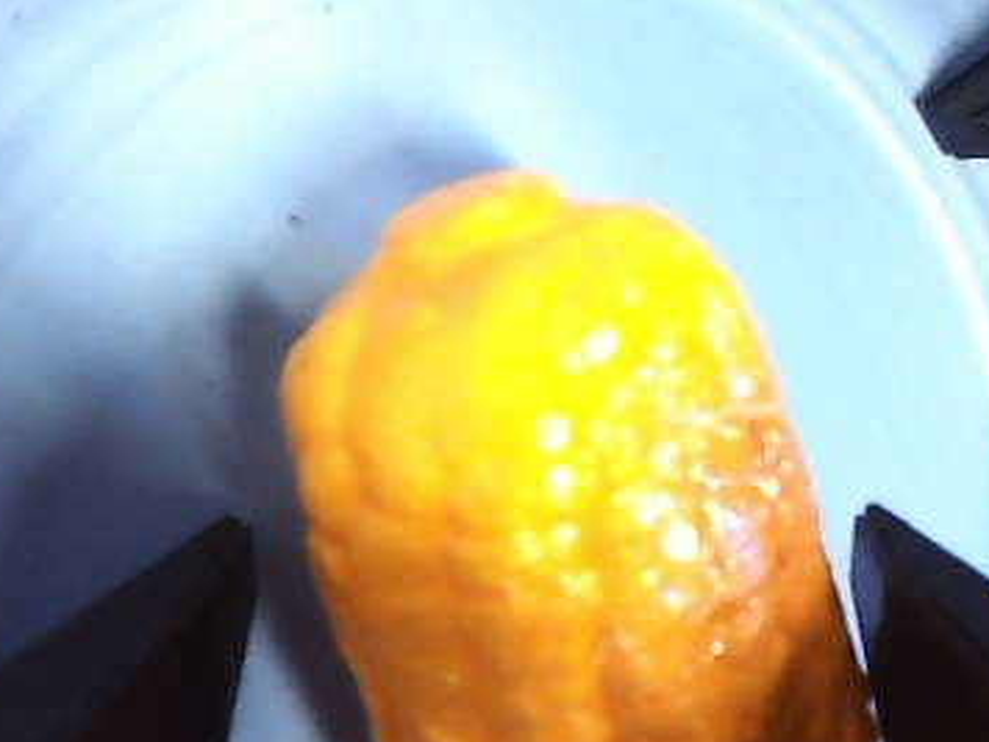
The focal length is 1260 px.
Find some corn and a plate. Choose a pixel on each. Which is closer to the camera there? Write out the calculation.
Corn: at (579, 579), depth ≈ 10.0 cm
Plate: at (68, 48), depth ≈ 13.4 cm
Compare the depths: 10.0 < 13.4
Closer: corn
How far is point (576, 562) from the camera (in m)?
0.10
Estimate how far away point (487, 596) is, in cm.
10.1
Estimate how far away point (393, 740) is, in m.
0.11
